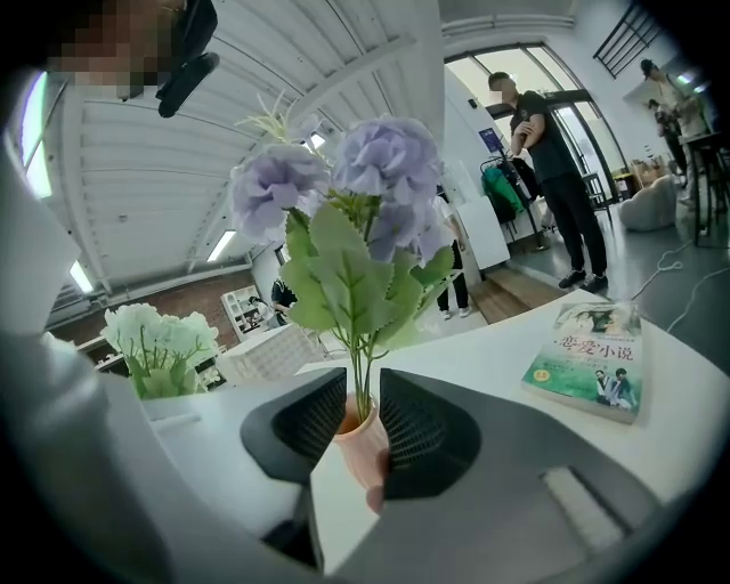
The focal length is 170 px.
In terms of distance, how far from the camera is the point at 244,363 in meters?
1.091

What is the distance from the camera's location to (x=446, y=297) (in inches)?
79.00

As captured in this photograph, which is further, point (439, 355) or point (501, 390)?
point (439, 355)

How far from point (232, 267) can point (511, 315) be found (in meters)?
5.686

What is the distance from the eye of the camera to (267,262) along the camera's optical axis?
4.228m

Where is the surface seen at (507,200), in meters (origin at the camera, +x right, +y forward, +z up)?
(2.235, 2.091, 1.365)

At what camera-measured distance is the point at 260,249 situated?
4236mm

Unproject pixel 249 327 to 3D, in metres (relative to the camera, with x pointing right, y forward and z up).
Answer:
(-3.121, 4.097, -1.110)

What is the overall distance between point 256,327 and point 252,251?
2.149 metres

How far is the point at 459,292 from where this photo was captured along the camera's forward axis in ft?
6.165

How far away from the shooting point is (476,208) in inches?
87.11

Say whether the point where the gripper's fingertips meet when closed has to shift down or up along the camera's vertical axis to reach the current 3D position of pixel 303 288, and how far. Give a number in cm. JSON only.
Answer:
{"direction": "up", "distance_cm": 5.2}

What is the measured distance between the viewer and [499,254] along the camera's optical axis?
2.215 meters

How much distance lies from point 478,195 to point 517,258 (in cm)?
117.6

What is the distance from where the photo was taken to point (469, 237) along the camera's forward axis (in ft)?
7.713

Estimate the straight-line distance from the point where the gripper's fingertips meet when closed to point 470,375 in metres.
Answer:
0.237

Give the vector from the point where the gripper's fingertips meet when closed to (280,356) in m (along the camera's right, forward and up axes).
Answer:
(-0.687, 1.170, -0.517)

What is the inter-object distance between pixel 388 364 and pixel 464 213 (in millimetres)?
2734

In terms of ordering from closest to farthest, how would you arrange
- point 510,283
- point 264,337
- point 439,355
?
point 439,355
point 264,337
point 510,283

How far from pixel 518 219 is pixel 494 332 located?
3098mm

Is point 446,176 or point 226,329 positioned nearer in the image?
point 446,176

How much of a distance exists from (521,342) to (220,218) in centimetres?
392.6

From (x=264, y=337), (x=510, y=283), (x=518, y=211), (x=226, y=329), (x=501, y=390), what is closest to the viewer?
(x=501, y=390)

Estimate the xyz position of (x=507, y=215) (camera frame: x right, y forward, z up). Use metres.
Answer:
(2.268, 2.179, 1.148)

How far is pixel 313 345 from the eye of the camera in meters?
1.589

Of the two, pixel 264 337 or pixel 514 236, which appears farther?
pixel 514 236

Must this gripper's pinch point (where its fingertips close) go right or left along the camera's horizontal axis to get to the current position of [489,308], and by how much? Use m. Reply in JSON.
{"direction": "right", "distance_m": 1.320}
